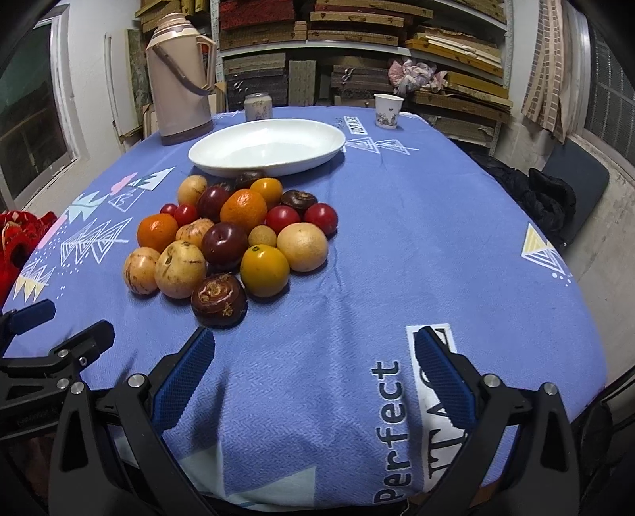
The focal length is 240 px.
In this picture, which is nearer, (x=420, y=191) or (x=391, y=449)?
(x=391, y=449)

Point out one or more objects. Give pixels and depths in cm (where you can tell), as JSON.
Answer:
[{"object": "yellow-orange citrus", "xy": [263, 270], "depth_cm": 16.6}, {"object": "paper cup", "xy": [387, 111], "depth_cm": 48.4}, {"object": "dark brown water chestnut", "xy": [220, 300]}, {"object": "white oval dish", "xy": [330, 139], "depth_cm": 38.9}]

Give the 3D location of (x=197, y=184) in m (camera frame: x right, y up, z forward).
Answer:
(-0.133, 0.088, 0.247)

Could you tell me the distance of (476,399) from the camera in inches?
2.20

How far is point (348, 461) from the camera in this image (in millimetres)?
96

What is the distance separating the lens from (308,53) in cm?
107.9

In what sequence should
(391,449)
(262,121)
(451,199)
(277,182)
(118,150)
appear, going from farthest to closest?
(118,150), (262,121), (451,199), (277,182), (391,449)

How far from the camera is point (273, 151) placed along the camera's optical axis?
386 millimetres

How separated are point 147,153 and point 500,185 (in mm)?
802

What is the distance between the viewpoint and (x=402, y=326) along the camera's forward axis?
0.529ft

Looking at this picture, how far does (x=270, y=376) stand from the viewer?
0.138m

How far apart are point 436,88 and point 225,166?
143.7cm

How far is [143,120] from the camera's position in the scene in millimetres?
1178

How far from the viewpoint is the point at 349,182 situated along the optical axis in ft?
1.012

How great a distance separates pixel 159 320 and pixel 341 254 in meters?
0.167

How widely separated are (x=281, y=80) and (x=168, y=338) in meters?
1.547

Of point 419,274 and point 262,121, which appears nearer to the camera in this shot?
point 419,274

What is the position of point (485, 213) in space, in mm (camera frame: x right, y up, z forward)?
(233, 65, 266)
